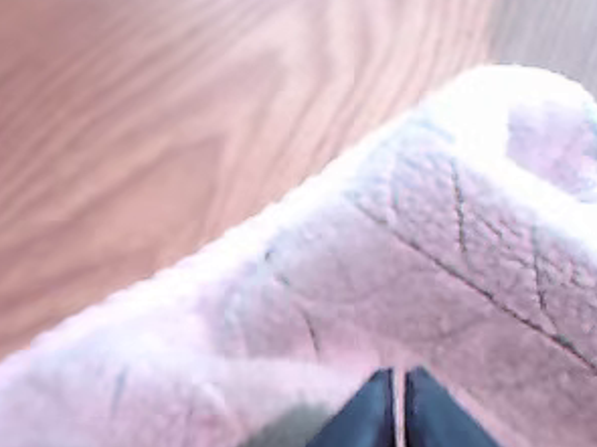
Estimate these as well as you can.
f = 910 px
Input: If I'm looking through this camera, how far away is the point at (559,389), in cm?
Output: 17.2cm
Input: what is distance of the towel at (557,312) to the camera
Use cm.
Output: 17.0cm
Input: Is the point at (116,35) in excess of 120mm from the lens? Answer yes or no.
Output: Yes
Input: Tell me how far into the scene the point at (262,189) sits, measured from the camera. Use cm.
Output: 22.7cm
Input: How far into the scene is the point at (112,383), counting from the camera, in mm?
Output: 172mm
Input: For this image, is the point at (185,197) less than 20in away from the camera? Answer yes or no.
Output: Yes
